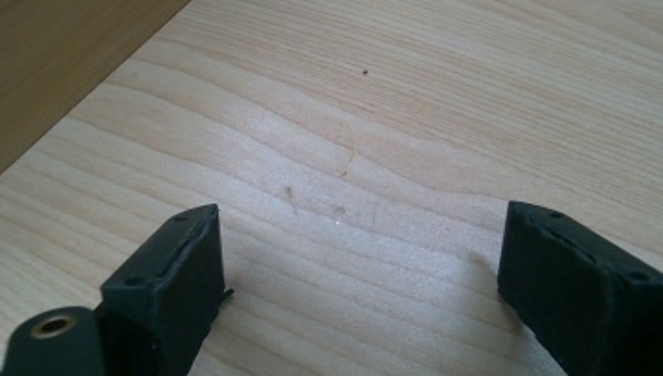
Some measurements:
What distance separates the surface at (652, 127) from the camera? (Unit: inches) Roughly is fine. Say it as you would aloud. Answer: Five inches.
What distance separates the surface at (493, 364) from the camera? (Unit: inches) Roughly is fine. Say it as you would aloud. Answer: Four inches.
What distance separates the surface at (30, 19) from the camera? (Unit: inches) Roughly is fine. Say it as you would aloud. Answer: Four inches.
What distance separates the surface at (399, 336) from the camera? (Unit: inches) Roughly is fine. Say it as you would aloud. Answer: Four inches.
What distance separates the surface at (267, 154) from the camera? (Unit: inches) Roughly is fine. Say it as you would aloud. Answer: Five inches.
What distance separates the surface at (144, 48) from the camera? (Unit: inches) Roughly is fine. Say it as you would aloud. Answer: Six inches.
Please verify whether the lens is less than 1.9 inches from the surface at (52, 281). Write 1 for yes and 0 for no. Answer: 0
